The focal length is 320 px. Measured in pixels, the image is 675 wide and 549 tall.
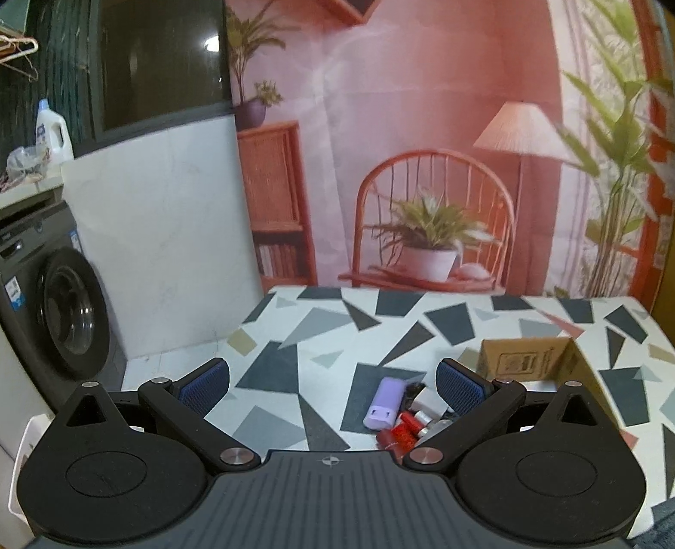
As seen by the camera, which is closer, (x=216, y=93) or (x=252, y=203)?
(x=252, y=203)

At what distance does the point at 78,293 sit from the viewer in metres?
0.956

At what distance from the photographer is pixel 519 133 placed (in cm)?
56.5

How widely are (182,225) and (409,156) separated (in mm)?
916

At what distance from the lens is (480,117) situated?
584 mm

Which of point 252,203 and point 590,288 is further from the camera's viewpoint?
point 252,203

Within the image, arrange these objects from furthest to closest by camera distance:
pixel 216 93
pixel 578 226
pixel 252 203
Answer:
1. pixel 216 93
2. pixel 252 203
3. pixel 578 226

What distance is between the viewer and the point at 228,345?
23.00 inches

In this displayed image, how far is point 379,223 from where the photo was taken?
30.75 inches

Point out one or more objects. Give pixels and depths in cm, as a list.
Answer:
- bench (294, 338): 59.5 cm

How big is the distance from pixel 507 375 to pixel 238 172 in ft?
3.600

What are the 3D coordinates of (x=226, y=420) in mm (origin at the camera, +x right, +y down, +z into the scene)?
(-163, 213, 417)

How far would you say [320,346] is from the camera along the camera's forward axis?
0.567 meters

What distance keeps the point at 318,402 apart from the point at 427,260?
1.543 feet

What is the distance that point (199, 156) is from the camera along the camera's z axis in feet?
3.536

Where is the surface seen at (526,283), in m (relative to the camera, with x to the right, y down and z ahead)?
(0.478, 0.020, 0.711)

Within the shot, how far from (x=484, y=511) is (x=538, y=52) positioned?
783 millimetres

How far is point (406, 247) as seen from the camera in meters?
0.783
